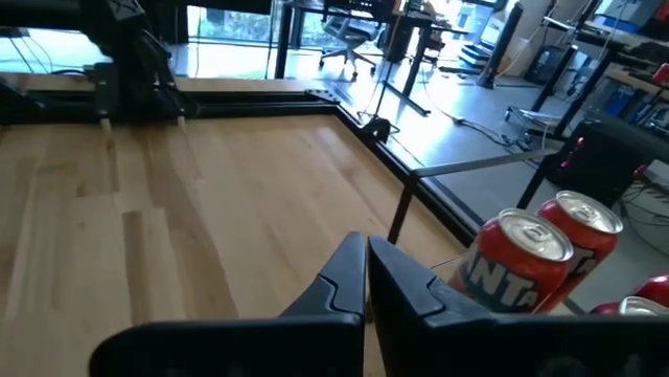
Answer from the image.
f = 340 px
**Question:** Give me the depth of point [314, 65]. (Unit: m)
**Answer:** 3.66 metres.

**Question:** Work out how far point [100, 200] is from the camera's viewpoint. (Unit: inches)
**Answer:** 16 inches.

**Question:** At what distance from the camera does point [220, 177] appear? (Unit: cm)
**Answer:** 49 centimetres.

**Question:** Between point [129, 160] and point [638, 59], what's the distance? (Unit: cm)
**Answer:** 362 centimetres.

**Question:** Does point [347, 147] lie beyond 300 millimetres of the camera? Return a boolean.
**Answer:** True

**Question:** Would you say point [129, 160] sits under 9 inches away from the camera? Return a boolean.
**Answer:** False

